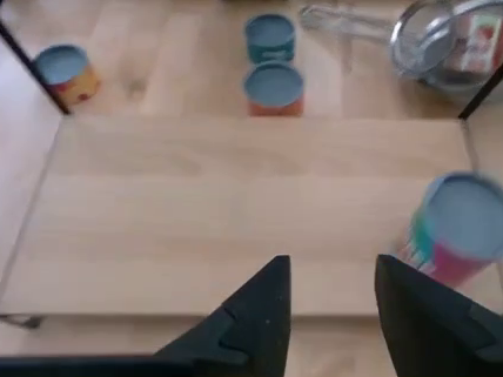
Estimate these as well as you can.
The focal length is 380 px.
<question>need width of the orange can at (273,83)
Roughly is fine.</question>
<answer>Around 6 centimeters, I'd say.</answer>
